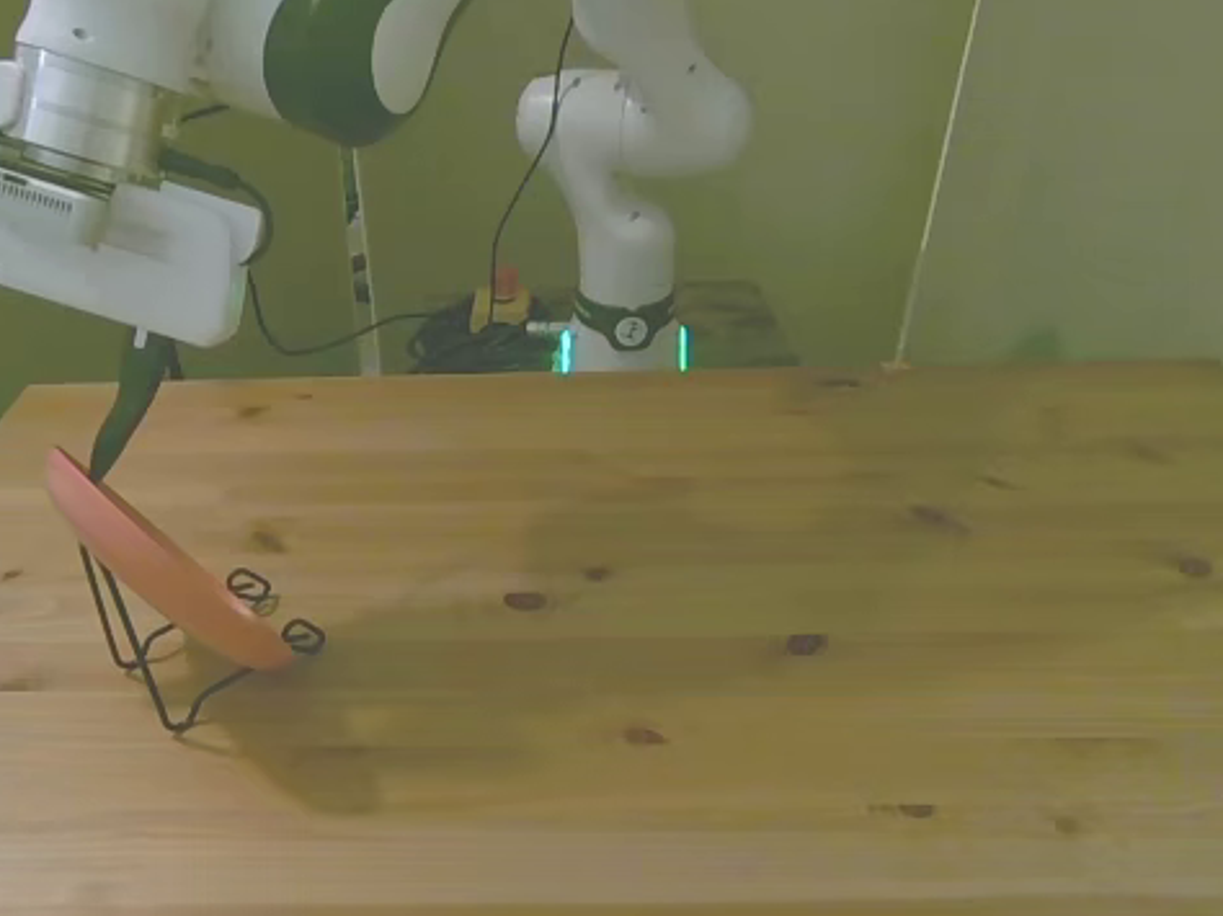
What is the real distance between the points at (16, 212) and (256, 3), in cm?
17.0
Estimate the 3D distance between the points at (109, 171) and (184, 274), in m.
0.065
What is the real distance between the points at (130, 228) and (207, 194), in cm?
4.5
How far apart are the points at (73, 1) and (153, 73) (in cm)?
4.7
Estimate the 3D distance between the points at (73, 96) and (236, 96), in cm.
10.3
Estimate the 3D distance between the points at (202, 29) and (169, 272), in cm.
13.8
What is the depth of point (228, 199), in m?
0.540
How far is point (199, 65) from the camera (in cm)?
56.5
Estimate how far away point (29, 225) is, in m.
0.536
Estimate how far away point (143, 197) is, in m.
0.528
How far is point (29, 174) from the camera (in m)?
0.519
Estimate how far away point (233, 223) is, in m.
0.536
